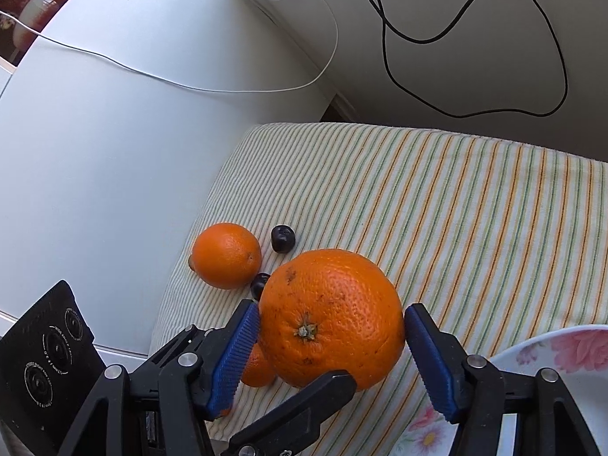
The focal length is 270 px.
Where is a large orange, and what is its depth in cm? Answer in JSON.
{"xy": [332, 316], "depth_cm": 10.1}
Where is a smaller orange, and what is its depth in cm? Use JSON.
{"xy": [226, 254], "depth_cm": 22.3}
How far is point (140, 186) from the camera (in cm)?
31.1
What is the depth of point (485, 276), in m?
0.142
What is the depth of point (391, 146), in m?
0.214
